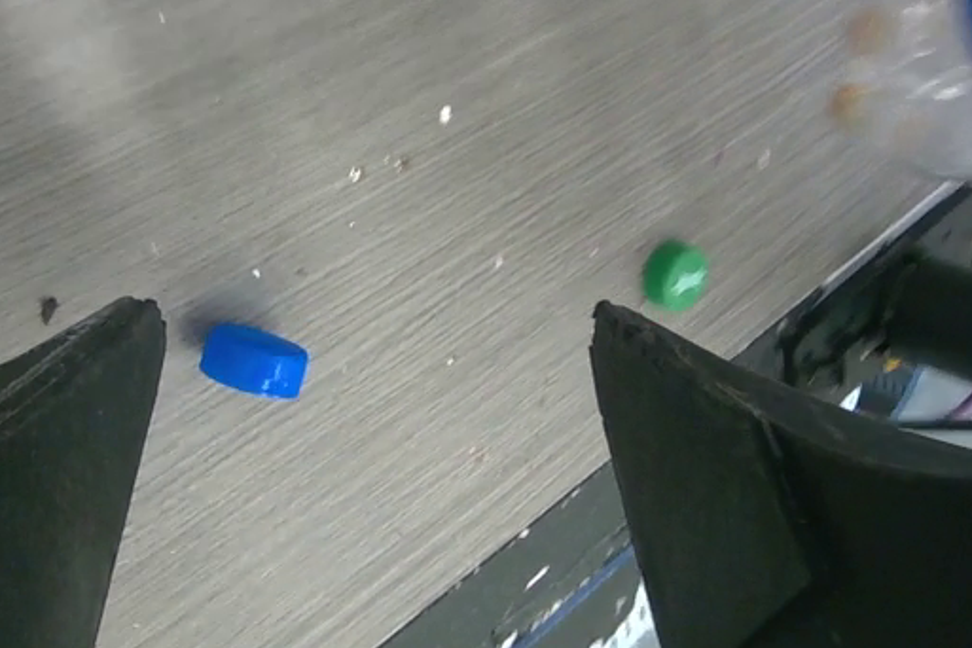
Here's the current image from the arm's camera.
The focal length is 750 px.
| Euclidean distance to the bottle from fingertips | 21.0 cm |
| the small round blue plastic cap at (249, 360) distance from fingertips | 6.8 cm |
